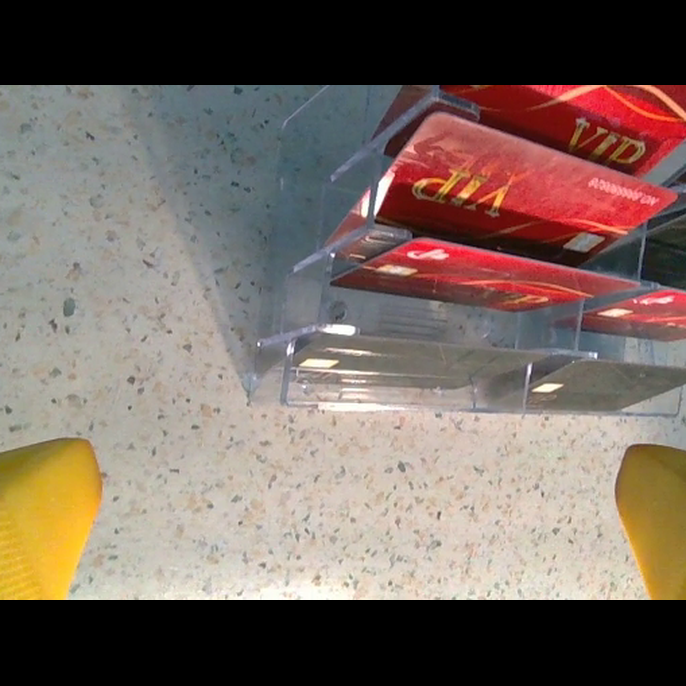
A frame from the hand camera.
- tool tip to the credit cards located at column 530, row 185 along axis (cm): 6
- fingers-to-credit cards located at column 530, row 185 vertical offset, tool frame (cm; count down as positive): -3
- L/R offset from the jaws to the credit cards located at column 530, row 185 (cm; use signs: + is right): +4
